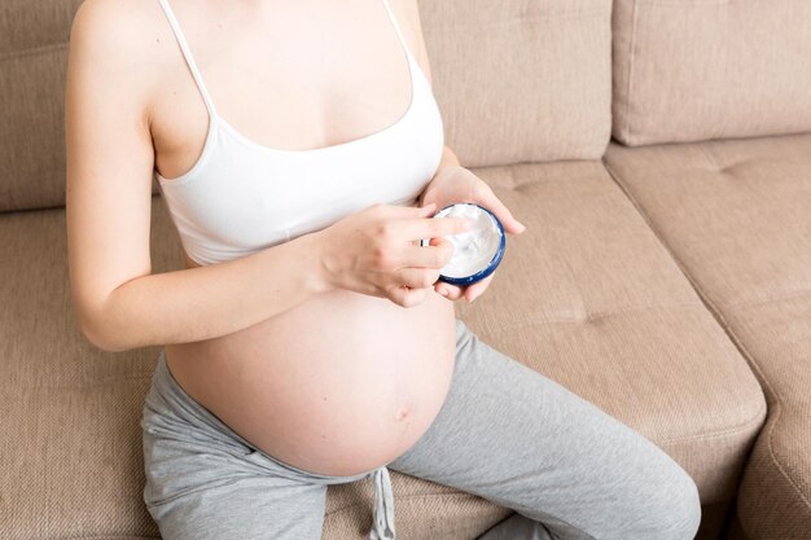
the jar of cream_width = 0.09 m
